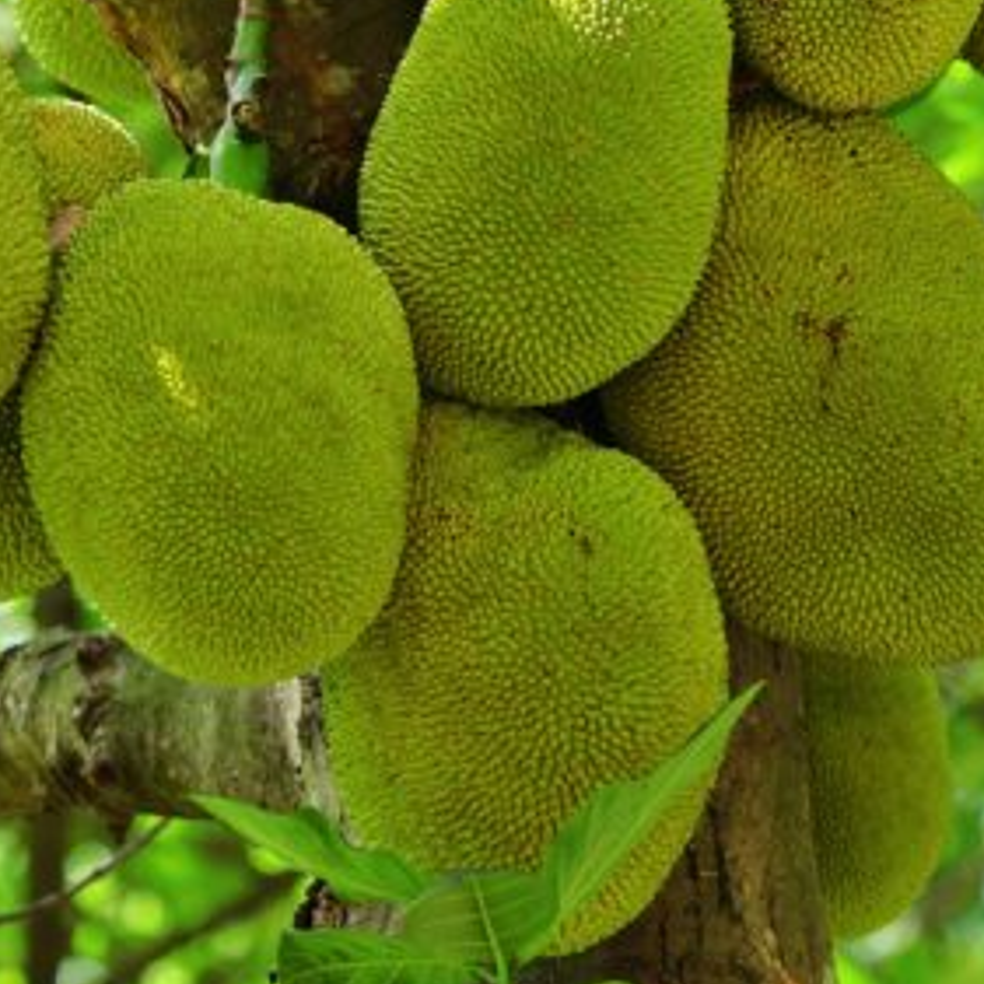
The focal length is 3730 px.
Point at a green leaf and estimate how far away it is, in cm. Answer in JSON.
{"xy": [628, 814], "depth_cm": 197.2}
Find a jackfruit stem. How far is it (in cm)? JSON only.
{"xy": [246, 78], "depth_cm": 238.4}
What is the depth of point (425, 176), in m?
2.299
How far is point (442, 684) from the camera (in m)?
2.215
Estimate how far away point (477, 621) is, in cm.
221.6
